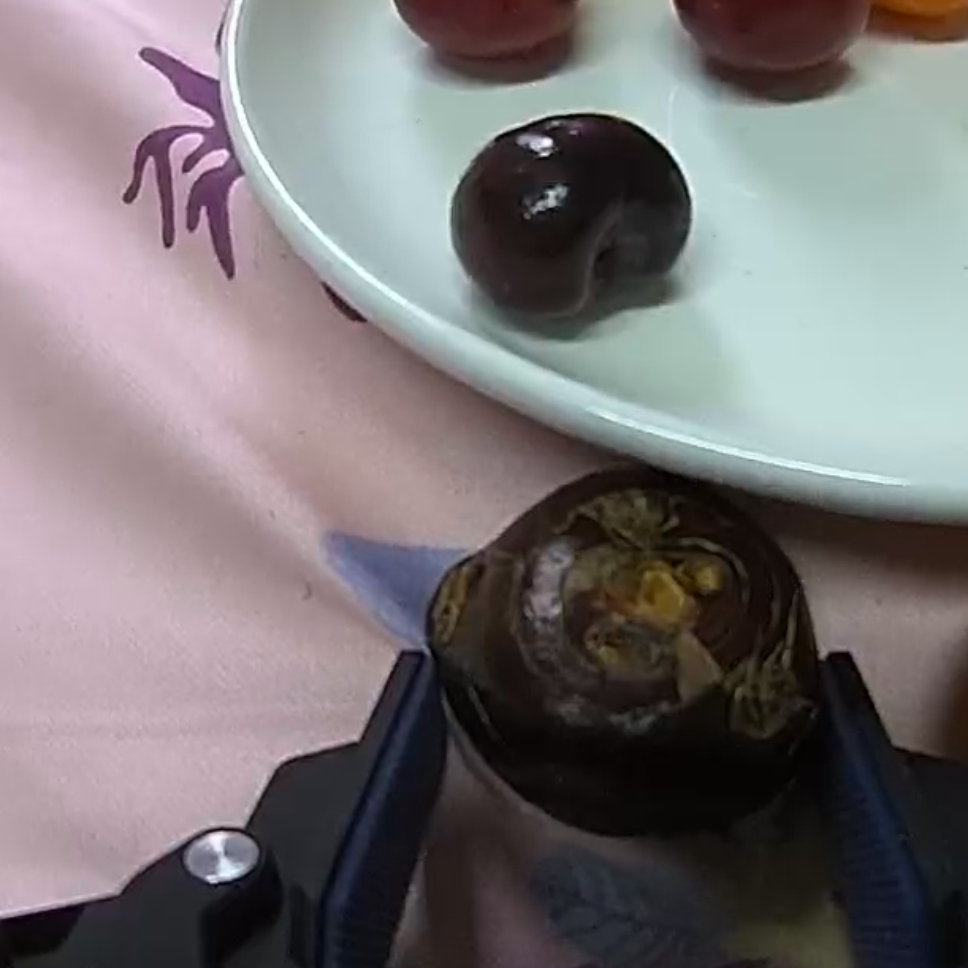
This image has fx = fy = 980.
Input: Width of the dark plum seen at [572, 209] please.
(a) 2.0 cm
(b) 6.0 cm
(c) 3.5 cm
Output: c
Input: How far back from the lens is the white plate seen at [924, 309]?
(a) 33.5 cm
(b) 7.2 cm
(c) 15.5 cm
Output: c
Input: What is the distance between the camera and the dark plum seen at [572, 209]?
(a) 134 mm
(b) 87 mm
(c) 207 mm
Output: a
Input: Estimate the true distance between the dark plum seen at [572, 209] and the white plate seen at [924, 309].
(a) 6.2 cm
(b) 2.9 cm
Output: a
